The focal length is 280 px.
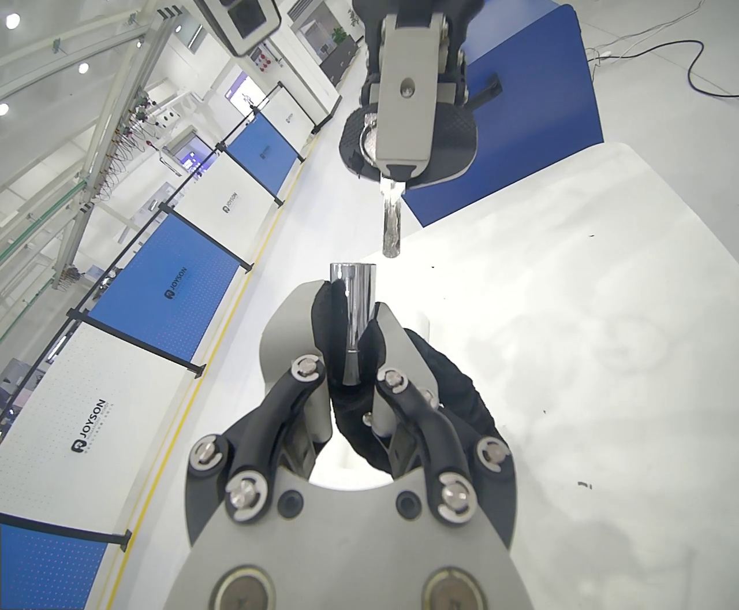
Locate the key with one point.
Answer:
(390, 223)

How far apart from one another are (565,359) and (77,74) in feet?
19.977

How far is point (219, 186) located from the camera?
3.605 metres

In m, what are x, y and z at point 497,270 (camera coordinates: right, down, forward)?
(0.241, -0.067, 0.458)

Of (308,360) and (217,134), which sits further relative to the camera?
(217,134)

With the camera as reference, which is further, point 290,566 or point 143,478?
point 143,478

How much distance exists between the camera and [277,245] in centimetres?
345.3

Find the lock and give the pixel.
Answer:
[353,282]

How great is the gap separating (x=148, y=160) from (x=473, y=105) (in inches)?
228.70

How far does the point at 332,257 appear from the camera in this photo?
2246 mm

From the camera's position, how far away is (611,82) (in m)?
1.338

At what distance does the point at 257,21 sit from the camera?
0.137 metres

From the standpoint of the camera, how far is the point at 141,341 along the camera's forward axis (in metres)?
2.571

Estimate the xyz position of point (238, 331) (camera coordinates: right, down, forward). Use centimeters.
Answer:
(-114.1, 21.4, 272.2)

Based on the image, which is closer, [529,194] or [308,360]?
[308,360]

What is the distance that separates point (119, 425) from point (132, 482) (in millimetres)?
530

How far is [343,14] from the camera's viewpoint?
504.7 cm

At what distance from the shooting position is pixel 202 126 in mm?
4823

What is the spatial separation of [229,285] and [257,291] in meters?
0.618
